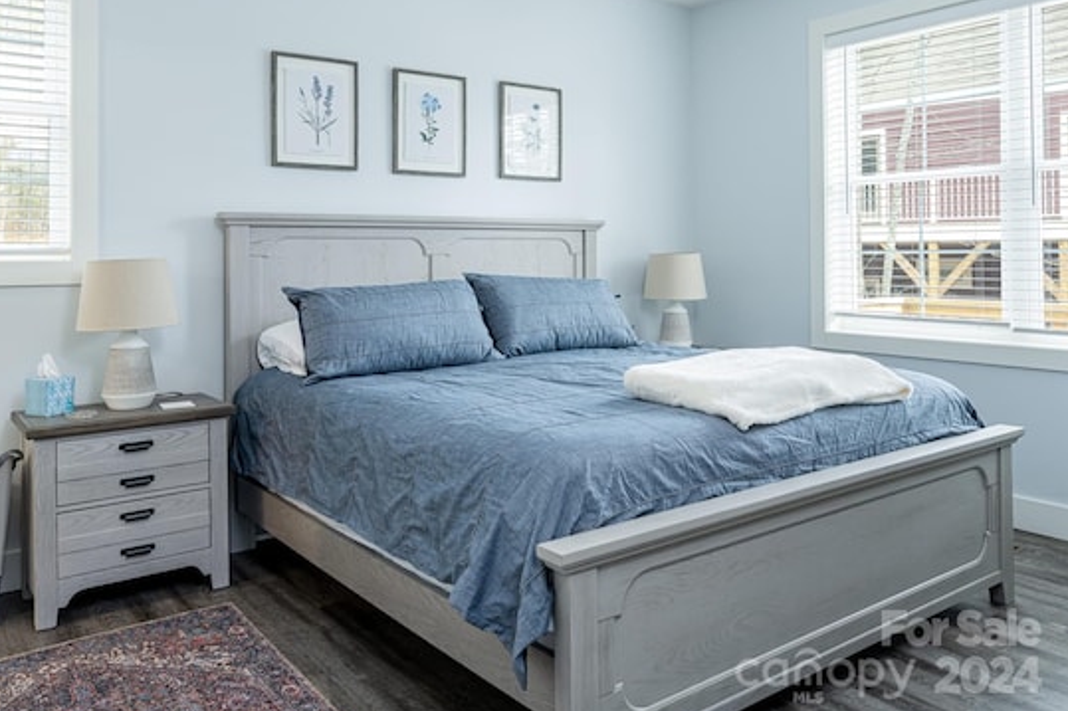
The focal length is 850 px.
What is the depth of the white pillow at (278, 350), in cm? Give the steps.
Endpoints: (295, 318), (296, 375)
Physical size ≈ 22.5 cm
Apparent size = √((296 − 295)² + (375 − 318)²) = 57 px
Distance from the camera = focal length × physical size ÷ apparent size = 850 × 22.5 ÷ 57 = 335.5 cm
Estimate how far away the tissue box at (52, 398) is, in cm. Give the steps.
Endpoints: (24, 396), (74, 396)
Physical size ≈ 17.1 cm
Apparent size = 74 − 24 = 50 px
Distance from the camera = focal length × physical size ÷ apparent size = 850 × 17.1 ÷ 50 = 290.7 cm
